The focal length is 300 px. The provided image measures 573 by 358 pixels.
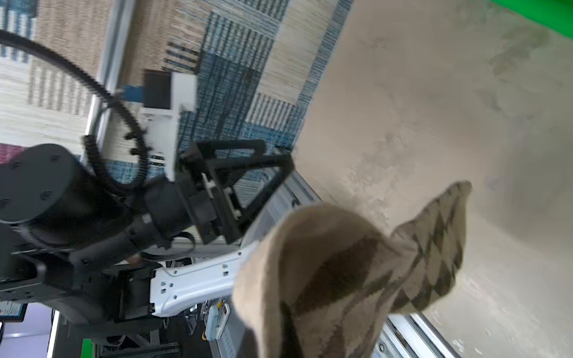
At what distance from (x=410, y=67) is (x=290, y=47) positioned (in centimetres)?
27.6

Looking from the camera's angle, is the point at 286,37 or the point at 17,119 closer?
the point at 17,119

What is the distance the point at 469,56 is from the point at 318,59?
1.117ft

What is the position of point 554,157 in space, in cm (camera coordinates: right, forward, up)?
(26.9, 31.6, 2.2)

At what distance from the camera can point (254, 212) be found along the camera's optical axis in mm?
261

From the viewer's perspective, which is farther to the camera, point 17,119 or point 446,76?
point 17,119

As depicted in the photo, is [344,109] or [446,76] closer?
[446,76]

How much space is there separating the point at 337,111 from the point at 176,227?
15.97 inches

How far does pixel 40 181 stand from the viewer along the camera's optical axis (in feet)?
0.65

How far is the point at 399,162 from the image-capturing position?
0.46 m

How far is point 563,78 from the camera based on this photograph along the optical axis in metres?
0.32

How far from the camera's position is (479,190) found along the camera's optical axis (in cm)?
36.9

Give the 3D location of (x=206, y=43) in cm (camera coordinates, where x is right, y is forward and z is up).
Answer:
(-15.7, 56.0, 25.0)

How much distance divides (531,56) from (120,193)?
1.453ft

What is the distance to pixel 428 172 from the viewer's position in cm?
42.1

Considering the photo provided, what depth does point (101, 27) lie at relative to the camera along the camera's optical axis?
468 millimetres

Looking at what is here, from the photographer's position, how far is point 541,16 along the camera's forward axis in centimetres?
25.0
